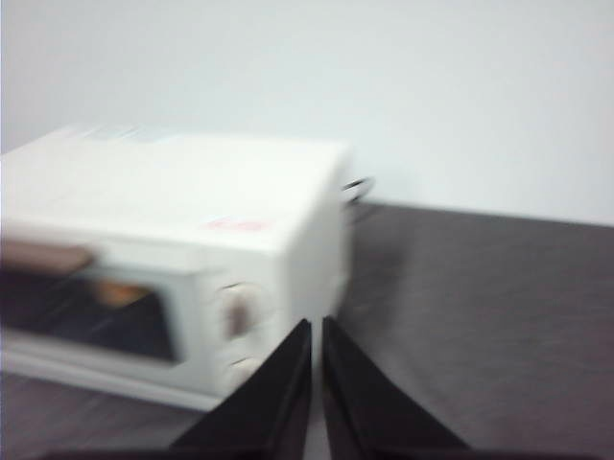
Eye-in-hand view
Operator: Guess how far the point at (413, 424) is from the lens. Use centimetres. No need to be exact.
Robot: 7cm.
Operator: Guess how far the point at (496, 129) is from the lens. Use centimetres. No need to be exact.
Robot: 64cm.
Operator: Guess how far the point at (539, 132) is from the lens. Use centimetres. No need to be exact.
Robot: 63cm.
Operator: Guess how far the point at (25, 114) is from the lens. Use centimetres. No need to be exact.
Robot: 88cm.
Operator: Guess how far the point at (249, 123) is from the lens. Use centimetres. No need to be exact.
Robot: 75cm.
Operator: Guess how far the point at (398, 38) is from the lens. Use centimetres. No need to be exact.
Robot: 62cm.
